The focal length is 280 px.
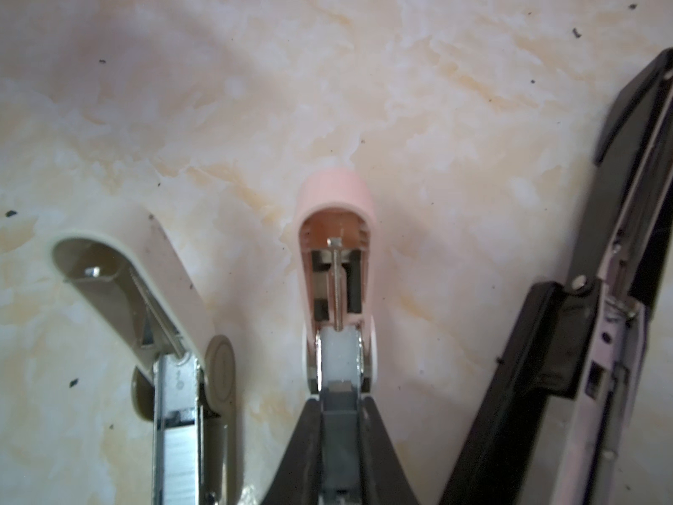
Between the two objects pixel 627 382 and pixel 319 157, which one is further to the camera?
pixel 319 157

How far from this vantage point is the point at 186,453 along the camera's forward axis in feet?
0.318

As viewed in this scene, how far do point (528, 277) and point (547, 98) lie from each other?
0.109m

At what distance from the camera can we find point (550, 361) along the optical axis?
4.02 inches

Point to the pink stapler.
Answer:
[336, 205]

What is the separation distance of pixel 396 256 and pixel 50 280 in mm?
165

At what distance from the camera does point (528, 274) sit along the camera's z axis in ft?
0.440

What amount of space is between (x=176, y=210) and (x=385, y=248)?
0.355 ft

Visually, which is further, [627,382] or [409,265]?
[409,265]

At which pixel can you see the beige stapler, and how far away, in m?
(146,280), 0.074 m

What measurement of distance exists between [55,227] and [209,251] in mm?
81

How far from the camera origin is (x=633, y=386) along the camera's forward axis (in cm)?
9.1

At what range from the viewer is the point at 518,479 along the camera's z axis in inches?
3.71

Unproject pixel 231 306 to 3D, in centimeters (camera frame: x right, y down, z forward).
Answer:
(-4.8, 2.3, 13.0)

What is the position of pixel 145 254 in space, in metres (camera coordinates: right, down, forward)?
(-0.049, 0.000, 0.073)

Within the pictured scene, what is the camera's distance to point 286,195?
14.8cm

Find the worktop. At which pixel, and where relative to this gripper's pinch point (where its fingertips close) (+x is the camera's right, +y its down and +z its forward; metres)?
(198, 110), offset (-0.080, -0.129, 0.072)

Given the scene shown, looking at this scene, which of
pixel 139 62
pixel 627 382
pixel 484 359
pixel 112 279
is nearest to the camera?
pixel 112 279

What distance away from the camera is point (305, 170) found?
153mm

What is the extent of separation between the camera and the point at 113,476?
0.361ft
